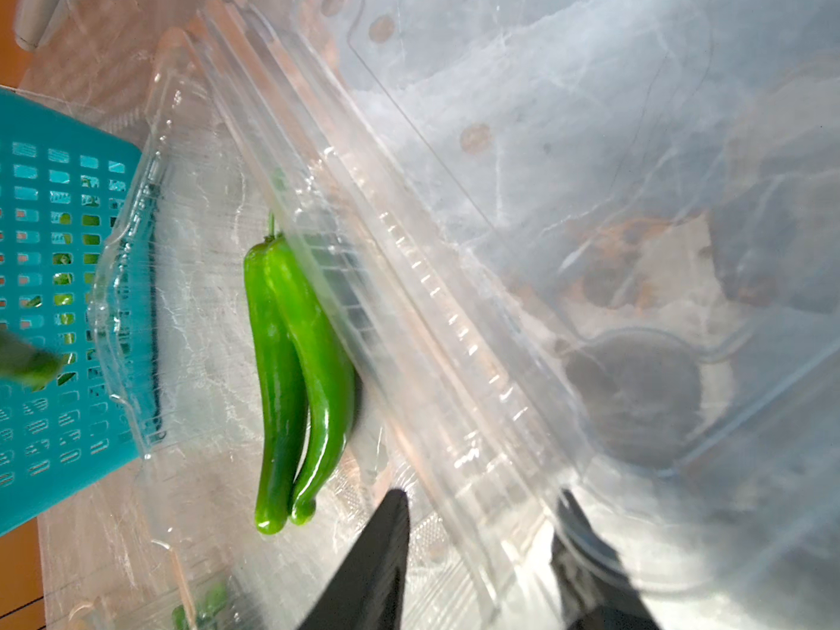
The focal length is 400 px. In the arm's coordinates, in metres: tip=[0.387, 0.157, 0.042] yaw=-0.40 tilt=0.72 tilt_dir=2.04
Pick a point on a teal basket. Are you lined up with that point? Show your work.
Teal basket: pixel (28, 178)
Spot straight below the gripper: (535, 462)
Offset right in the picture ≈ -0.271 m
Offset up in the picture ≈ 0.097 m
Picture right, in the arm's axes = (cos(yaw), sin(yaw)) = (cos(-0.40), sin(-0.40)) = (0.921, -0.389)
Picture up, in the arm's axes = (-sin(yaw), cos(yaw)) = (0.389, 0.921)
Move = offset right * picture right + offset up * picture up = -0.271 * (0.921, -0.389) + 0.097 * (0.389, 0.921) = (-0.212, 0.195) m
New position = tip + move = (0.387, 0.157) + (-0.212, 0.195) = (0.175, 0.352) m
Length of the move = sqrt((-0.212)^2 + 0.195^2) = 0.288 m
Lined up (within 0.02 m)? 0.288 >= 0.02, so no
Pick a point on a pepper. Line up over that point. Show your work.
Pepper: pixel (278, 361)
Spot straight below the gripper: (535, 462)
Offset right in the picture ≈ -0.102 m
Offset up in the picture ≈ 0.019 m
Picture right, in the arm's axes = (cos(yaw), sin(yaw)) = (cos(-0.40), sin(-0.40)) = (0.921, -0.389)
Picture up, in the arm's axes = (-sin(yaw), cos(yaw)) = (0.389, 0.921)
Move = offset right * picture right + offset up * picture up = -0.102 * (0.921, -0.389) + 0.019 * (0.389, 0.921) = (-0.087, 0.057) m
New position = tip + move = (0.387, 0.157) + (-0.087, 0.057) = (0.300, 0.214) m
Length of the move = sqrt((-0.087)^2 + 0.057^2) = 0.104 m
Lined up before the move (within 0.02 m)? 0.104 >= 0.02, so no
